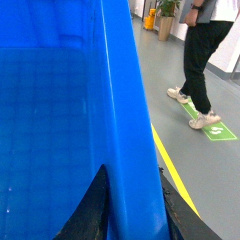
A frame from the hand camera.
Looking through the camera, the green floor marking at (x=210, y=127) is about 1.930m away.
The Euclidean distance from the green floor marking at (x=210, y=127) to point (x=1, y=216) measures 1.988m.
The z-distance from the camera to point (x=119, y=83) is 0.082m.
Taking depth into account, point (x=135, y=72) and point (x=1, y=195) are 0.197m apart.
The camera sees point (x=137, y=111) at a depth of 0.078m.
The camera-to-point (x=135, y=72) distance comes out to 0.086m.
